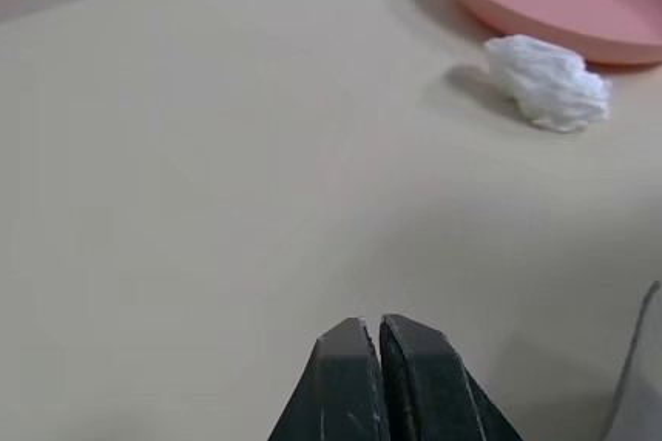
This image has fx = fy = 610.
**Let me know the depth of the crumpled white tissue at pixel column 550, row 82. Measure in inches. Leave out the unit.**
12.3

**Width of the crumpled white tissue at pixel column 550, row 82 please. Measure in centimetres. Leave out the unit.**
4.1

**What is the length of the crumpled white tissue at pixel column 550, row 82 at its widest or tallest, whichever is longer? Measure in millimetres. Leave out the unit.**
68

